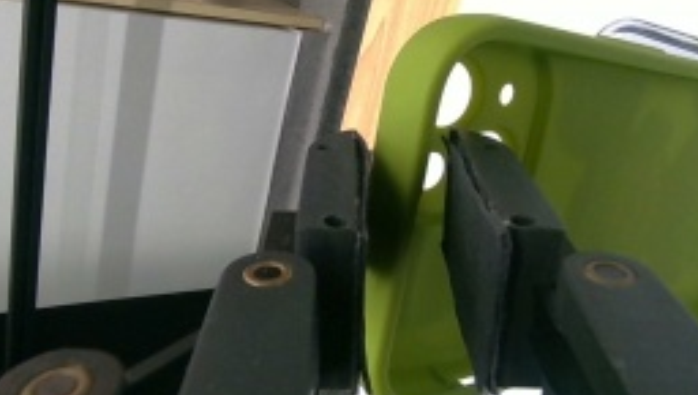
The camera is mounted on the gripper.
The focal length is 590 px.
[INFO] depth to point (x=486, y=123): 12.0 cm.
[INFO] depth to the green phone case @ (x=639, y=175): 15.4 cm.
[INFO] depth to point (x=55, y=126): 118.1 cm.
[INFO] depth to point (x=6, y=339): 106.2 cm.
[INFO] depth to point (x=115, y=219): 135.1 cm.
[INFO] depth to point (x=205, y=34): 126.6 cm.
